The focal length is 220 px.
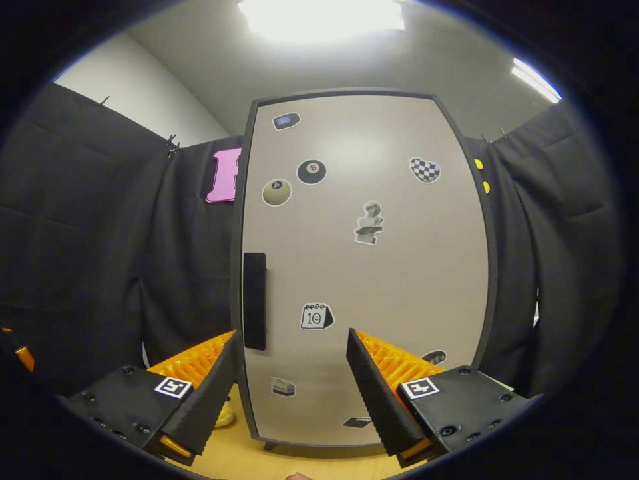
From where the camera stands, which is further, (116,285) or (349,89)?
(116,285)

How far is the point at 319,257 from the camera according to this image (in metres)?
0.280

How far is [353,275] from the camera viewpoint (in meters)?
0.270

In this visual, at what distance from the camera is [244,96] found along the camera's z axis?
159.7 cm

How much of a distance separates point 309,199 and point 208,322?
2.387ft

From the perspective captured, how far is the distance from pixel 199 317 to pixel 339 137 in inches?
33.08

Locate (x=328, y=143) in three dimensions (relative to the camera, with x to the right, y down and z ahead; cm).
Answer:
(1.8, -17.2, 30.5)

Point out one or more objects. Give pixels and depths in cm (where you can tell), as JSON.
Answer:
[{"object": "cabinet door", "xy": [365, 267], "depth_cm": 26.8}, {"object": "wooden table", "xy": [242, 460]}, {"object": "dark handle", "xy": [254, 300], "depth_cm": 24.8}]

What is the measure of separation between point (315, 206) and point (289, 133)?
0.161 metres

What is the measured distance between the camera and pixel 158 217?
782mm

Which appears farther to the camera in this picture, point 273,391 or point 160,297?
point 160,297

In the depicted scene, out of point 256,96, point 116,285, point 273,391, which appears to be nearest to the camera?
point 273,391

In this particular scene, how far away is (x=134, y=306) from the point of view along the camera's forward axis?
611mm

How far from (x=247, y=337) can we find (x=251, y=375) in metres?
0.103

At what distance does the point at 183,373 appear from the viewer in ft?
0.232

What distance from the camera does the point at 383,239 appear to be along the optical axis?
270 mm

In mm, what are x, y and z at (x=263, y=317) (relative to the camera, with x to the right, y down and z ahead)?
(-69, 111, 243)

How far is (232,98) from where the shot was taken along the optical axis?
159.1cm
